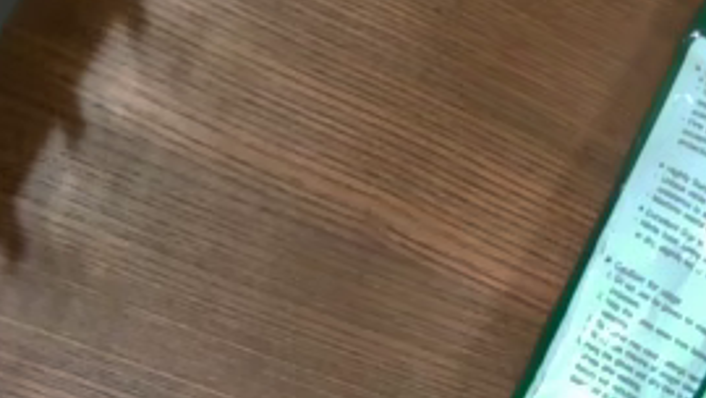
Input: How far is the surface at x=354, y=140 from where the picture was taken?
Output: 26.3 cm
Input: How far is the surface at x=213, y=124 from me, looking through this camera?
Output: 26.3 cm
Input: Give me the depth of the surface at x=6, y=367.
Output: 25.9 cm
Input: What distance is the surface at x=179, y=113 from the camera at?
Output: 26.3 cm
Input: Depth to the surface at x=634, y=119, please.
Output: 26.4 cm
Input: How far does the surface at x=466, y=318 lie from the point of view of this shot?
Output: 26.0 cm
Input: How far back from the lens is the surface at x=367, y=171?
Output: 26.2 cm
